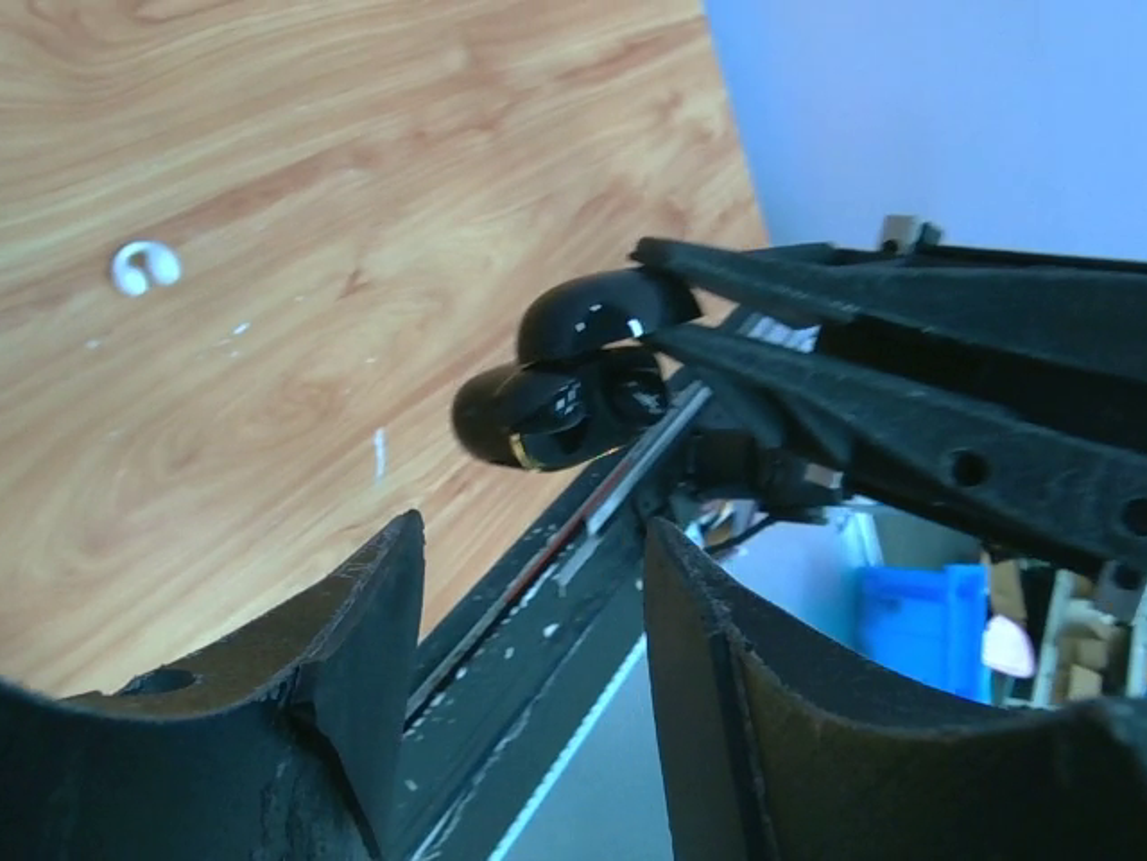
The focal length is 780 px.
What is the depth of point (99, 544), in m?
0.339
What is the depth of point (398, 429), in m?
0.462
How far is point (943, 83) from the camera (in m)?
0.695
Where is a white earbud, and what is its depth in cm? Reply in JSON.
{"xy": [137, 278], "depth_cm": 34.7}
